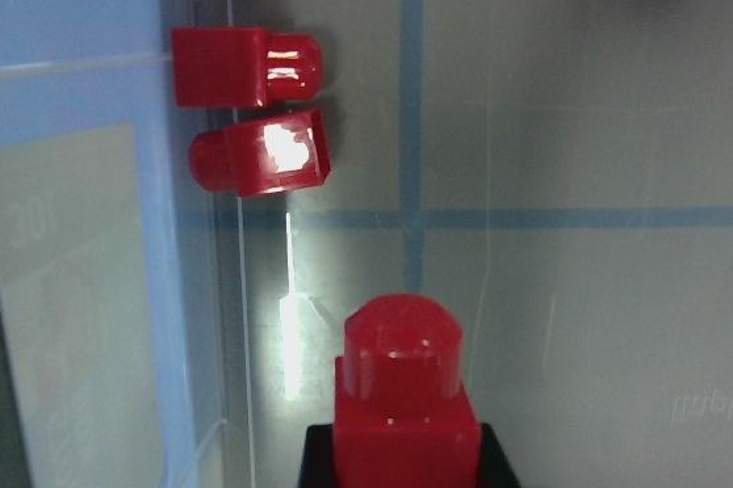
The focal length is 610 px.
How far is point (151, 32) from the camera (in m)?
0.235
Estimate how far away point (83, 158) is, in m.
0.192
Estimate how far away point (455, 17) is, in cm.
26.8
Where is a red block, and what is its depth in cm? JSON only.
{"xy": [405, 424], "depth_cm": 13.2}
